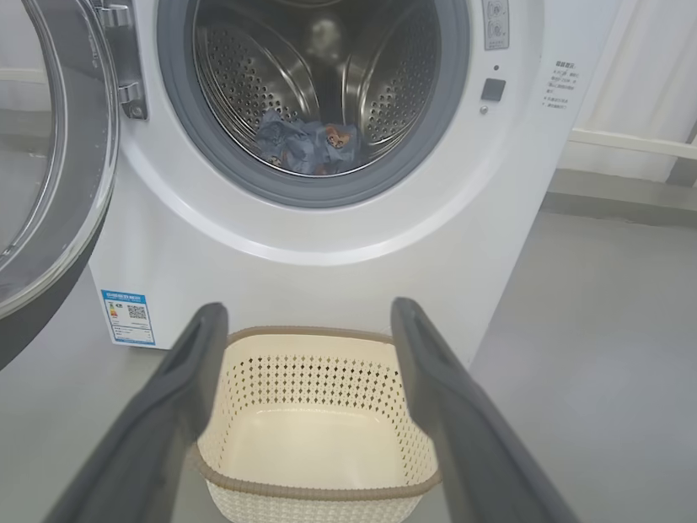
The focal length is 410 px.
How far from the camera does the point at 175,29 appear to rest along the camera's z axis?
38.9 cm

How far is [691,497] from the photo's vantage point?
572mm

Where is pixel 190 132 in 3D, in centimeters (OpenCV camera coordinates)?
(-17.9, -14.7, 45.0)

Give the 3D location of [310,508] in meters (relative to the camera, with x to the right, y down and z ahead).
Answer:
(-0.035, 0.229, 0.387)

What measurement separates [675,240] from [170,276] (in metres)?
1.426

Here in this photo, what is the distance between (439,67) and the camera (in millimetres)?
424

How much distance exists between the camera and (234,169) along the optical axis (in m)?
0.483

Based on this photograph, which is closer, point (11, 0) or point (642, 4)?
point (11, 0)

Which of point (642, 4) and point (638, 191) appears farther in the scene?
point (638, 191)

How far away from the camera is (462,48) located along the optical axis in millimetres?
409

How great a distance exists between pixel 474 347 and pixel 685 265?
34.72 inches

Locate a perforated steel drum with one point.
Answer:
[254,72]

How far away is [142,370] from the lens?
0.624 m

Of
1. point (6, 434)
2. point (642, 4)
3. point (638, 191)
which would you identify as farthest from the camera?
point (638, 191)

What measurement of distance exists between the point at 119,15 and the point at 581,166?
59.81 inches

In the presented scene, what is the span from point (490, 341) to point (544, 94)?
19.26 inches

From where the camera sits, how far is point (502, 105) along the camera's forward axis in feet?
1.450

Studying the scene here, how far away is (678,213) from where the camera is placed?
1.357 metres
